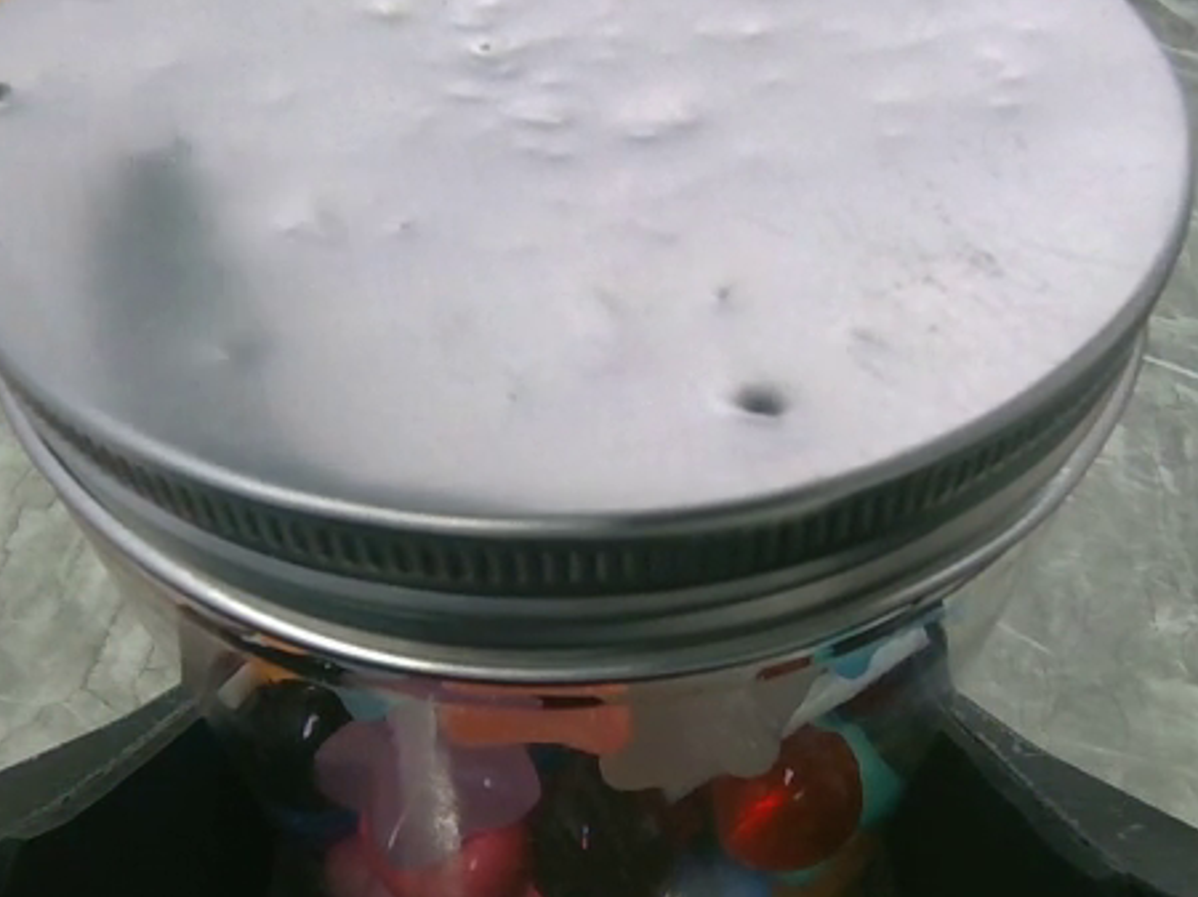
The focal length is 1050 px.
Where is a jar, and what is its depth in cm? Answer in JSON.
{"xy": [571, 339], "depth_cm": 5.5}
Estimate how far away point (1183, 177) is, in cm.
6.4
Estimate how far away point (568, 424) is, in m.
0.052
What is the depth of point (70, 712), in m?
0.150
